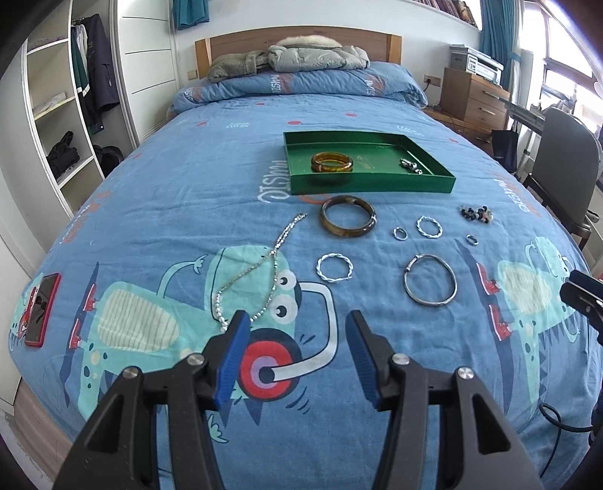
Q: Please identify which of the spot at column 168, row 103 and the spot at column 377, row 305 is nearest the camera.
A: the spot at column 377, row 305
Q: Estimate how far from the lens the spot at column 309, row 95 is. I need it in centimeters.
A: approximately 102 cm
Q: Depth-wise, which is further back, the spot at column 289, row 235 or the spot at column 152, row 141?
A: the spot at column 152, row 141
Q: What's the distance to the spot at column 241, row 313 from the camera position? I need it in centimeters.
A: approximately 11 cm
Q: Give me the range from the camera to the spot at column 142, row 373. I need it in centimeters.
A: approximately 6 cm
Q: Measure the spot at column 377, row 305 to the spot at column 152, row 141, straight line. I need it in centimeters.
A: approximately 96 cm
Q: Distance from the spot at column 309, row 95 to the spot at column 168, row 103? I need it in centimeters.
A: approximately 113 cm
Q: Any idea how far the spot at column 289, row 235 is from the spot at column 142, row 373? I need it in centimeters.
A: approximately 24 cm
